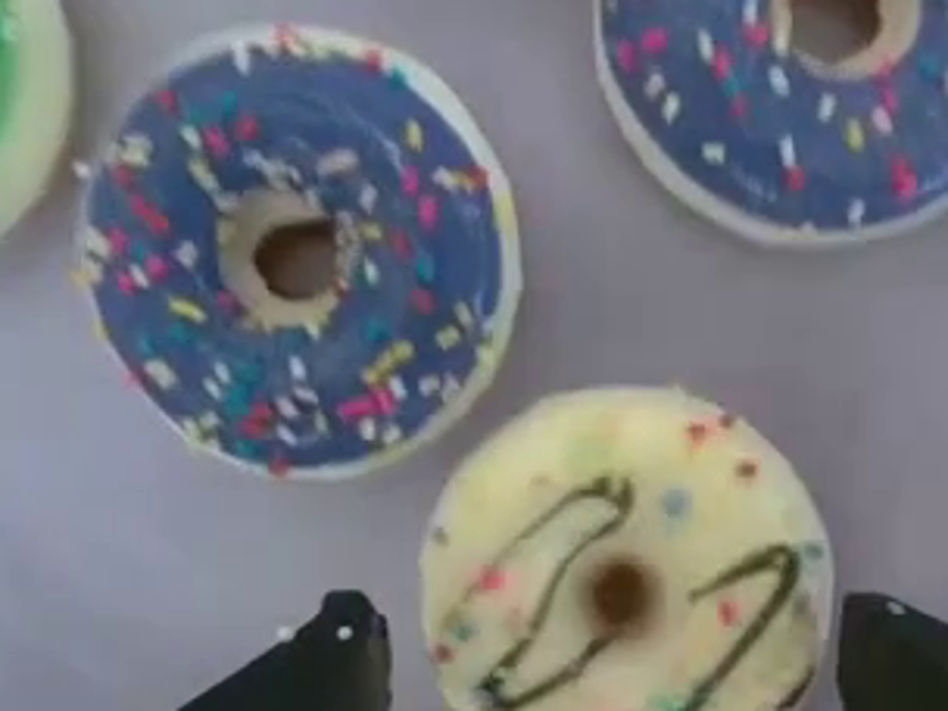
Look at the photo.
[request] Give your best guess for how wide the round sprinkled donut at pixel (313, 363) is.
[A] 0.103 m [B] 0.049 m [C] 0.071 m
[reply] B
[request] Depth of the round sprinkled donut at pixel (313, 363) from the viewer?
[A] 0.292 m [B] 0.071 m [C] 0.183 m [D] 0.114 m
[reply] D
